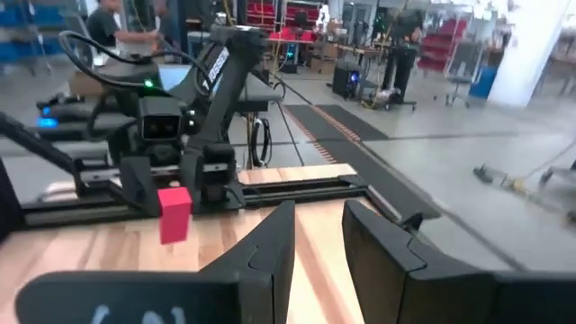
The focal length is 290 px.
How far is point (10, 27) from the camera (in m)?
3.883
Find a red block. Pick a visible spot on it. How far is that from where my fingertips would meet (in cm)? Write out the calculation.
Where the fingertips would meet: pixel (319, 212), depth: about 10.9 cm
Red block: pixel (174, 213), depth: about 30.7 cm
Forward = object depth - fingertip depth = 30.7 - 10.9 = 19.8 cm
Right of the fingertips: about -13.4 cm
Down from the fingertips: about 3.5 cm
Distance = sqrt(forward^2 + right^2 + down^2) = sqrt(19.8^2 + (-13.4)^2 + 3.5^2) = 24.2 cm
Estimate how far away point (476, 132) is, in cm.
406.2
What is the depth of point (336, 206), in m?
0.689
